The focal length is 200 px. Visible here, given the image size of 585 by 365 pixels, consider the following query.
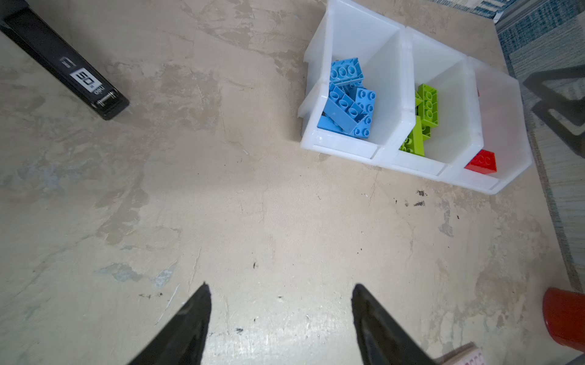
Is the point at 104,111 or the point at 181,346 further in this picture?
the point at 104,111

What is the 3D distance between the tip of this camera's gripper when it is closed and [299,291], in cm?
18.3

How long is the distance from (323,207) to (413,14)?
44.6cm

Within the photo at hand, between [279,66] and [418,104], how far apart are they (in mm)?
231

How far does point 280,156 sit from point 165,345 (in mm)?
234

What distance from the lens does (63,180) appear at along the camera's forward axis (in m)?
0.209

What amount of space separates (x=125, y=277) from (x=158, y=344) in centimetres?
19.5

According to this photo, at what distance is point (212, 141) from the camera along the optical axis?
0.259m

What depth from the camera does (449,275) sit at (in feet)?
1.076

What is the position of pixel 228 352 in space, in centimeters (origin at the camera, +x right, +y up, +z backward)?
(-5.6, -17.9, -22.1)

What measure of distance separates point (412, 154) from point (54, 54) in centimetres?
43.2

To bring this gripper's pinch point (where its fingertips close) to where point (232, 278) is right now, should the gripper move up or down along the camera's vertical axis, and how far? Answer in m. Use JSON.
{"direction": "down", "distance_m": 0.059}

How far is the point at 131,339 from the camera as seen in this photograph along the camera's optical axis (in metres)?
0.201

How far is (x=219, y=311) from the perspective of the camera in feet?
0.739

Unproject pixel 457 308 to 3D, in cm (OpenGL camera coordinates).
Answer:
(27.6, -19.3, -32.0)

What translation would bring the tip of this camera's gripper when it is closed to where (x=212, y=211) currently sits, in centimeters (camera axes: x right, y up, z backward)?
(-8.0, 1.2, -14.8)

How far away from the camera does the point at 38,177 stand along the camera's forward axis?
204 mm

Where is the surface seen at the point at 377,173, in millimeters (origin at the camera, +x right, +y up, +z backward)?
(152, 5, -324)

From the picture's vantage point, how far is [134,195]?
224 mm

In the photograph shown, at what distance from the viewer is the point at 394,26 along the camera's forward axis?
281 mm

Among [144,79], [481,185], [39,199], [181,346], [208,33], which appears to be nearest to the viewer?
[181,346]

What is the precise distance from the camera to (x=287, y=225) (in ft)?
0.872

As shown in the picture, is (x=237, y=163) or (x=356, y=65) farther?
(x=356, y=65)

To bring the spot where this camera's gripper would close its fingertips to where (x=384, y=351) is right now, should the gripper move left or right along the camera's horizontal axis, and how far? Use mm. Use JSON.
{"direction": "right", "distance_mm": 35}

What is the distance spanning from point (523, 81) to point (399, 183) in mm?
521

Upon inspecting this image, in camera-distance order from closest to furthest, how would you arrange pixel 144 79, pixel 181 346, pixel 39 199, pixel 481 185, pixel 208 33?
pixel 181 346, pixel 39 199, pixel 144 79, pixel 208 33, pixel 481 185

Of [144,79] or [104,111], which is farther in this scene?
[144,79]
